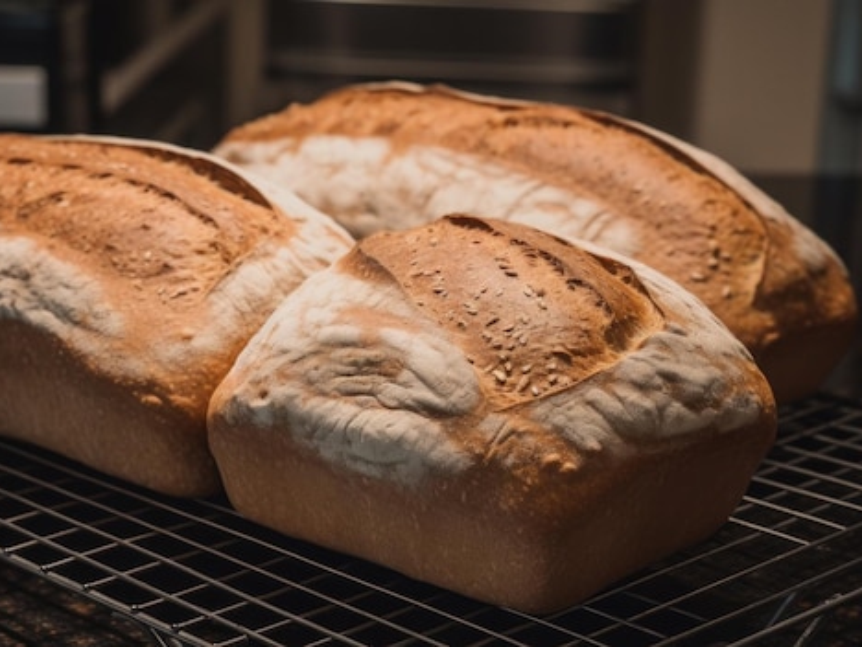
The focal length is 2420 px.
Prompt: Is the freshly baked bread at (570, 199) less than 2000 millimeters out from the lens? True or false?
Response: true

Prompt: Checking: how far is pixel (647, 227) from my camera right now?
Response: 920 millimeters

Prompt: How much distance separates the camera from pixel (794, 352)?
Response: 910 millimeters

